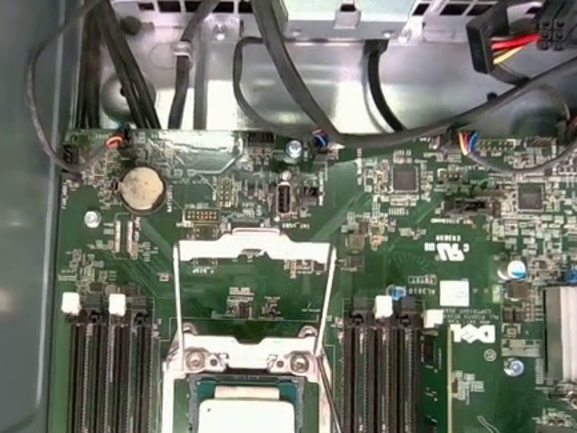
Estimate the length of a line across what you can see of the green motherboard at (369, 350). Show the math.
Physical span ≈ 23.1 cm
Edge pixels: (52, 343), (574, 356)
Span in the image = √((574 - 52)² + (356 - 343)²) = 522 px
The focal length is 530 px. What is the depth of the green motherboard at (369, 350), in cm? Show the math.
Distance = focal length · physical span / span in the image = 530 · 23.1 / 522 = 23.5 cm
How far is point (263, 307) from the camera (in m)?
0.243
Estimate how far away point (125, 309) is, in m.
0.234
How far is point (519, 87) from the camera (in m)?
0.230
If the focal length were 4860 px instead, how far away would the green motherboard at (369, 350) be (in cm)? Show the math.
Distance = focal length · physical span / span in the image = 4860 · 23.1 / 522 = 215.1 cm
